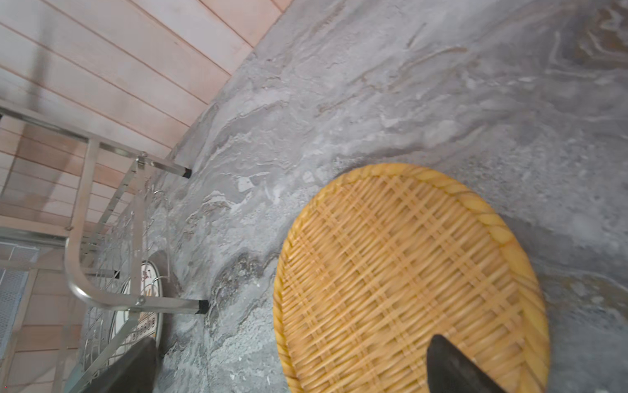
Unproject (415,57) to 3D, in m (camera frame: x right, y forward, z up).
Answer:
(0.087, 0.248, 0.114)

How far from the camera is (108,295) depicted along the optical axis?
0.890 ft

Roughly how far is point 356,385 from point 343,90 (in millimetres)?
246

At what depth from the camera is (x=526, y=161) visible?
0.580 ft

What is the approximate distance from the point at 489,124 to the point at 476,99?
22 mm

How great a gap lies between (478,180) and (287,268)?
16.3 cm

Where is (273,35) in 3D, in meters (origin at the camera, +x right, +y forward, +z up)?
(-0.066, 0.430, 0.235)

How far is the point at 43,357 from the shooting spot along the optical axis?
2.155 feet

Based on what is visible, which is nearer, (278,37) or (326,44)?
(326,44)

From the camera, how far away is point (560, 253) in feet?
0.513

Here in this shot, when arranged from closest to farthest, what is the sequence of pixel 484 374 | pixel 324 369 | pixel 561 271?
1. pixel 484 374
2. pixel 561 271
3. pixel 324 369

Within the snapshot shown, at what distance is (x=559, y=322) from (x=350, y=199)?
5.43 inches

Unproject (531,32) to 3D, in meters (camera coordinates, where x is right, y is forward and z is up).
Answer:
(0.143, 0.195, 0.102)

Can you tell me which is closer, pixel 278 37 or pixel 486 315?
pixel 486 315

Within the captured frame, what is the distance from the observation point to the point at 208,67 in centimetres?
47.6

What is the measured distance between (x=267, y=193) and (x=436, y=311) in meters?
0.215

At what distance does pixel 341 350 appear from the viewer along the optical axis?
20.6cm

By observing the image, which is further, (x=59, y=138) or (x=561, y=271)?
(x=59, y=138)

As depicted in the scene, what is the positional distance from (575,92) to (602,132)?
2.7 cm

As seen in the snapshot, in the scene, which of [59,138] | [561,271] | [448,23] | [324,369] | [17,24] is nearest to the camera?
[561,271]

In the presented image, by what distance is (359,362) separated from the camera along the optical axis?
0.646 feet

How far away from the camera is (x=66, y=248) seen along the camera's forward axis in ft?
0.875

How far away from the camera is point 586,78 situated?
0.170 m
